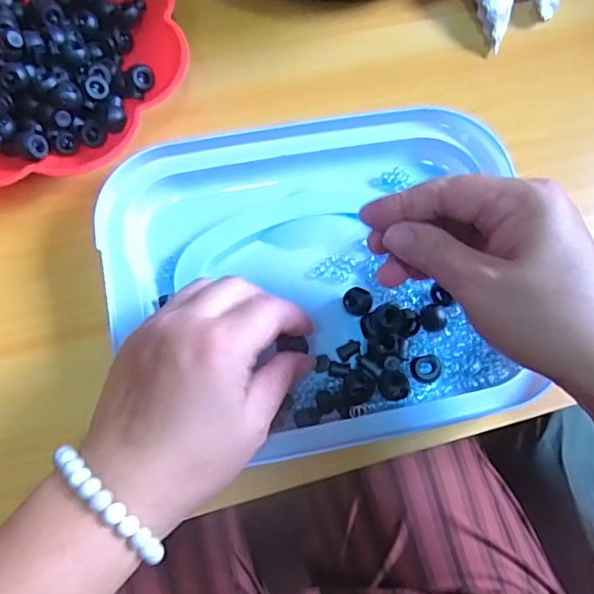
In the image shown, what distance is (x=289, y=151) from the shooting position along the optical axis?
38.3 centimetres

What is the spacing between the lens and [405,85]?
43.3cm

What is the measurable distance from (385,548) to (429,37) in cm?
39.0

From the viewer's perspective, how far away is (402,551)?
1.263 ft

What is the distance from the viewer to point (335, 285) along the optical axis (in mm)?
358

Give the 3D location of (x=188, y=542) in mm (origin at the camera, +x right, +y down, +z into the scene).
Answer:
(-75, 170, 387)

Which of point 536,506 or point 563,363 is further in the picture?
point 536,506

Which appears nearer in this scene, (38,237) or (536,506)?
(38,237)

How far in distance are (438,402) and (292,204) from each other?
159mm

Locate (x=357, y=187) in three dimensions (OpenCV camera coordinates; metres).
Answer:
(0.042, -0.075, 0.383)

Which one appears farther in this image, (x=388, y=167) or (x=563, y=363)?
(x=388, y=167)

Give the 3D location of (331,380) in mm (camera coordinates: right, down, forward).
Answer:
(21, 50, 334)

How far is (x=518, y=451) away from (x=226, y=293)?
18.85 inches

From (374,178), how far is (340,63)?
0.359ft

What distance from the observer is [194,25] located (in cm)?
43.1

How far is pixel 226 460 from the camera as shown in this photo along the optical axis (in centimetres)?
24.7

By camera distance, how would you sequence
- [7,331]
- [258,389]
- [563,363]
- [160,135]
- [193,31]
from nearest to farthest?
[563,363] → [258,389] → [7,331] → [160,135] → [193,31]

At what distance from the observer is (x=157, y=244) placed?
35.5cm

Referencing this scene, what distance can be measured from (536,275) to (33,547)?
0.226 meters

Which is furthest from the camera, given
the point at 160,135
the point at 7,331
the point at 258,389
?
the point at 160,135

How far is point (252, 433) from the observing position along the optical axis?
259mm

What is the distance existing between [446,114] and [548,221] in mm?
165

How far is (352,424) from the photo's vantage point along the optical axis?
0.334 m
